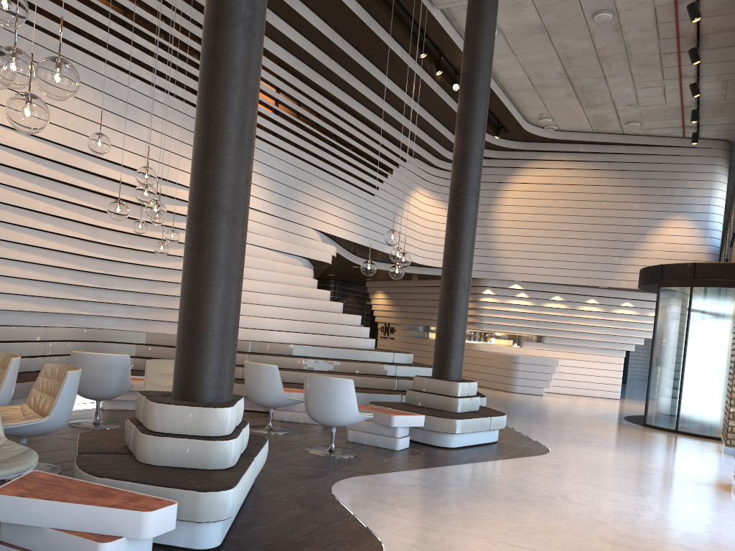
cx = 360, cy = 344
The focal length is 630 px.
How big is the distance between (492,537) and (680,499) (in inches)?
99.0

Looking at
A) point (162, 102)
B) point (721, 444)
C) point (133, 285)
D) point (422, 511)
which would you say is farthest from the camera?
point (721, 444)

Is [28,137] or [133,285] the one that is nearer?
[28,137]

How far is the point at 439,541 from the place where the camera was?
3.84 m

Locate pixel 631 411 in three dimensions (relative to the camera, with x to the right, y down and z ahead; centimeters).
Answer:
(573, 142, 1335)

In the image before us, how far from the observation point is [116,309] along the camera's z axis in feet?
27.8

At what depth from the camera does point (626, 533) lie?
4.38 meters

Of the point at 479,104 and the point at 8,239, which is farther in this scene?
the point at 479,104

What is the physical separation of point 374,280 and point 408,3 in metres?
10.7

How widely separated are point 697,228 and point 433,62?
24.5ft

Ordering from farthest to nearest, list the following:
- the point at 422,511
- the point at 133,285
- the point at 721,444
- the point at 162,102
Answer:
the point at 721,444, the point at 133,285, the point at 162,102, the point at 422,511

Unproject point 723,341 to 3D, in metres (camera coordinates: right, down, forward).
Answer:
(5.66, -0.04, 9.86)

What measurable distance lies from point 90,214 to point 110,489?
17.3 ft

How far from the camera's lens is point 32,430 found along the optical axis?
4.34 m

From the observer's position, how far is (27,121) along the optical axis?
263cm

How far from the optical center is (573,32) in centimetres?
990

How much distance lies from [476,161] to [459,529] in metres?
4.99

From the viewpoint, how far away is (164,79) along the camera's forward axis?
25.6ft

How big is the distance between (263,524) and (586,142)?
44.1ft

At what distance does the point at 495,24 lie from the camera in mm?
7690

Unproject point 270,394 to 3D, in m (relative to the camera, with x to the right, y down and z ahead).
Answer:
(-0.97, 0.55, 6.86)

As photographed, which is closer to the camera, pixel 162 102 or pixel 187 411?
pixel 187 411

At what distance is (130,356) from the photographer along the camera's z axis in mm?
8652
